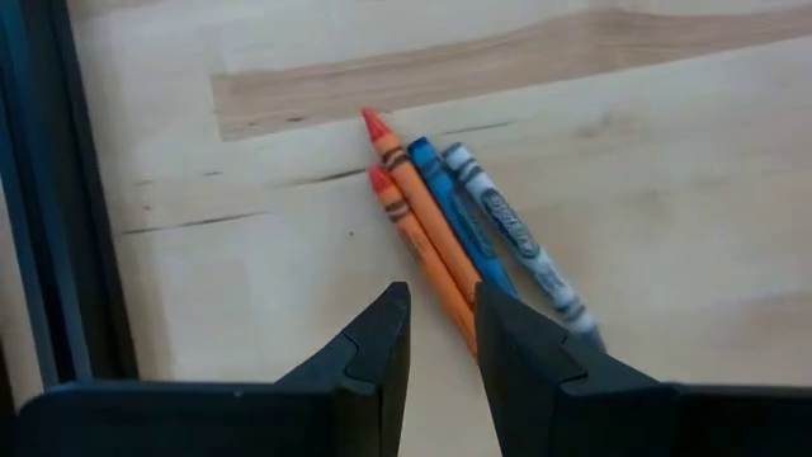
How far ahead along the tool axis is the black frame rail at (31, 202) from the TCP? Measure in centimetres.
The black frame rail at (31, 202): 3.8cm.
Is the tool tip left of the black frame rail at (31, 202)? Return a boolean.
False
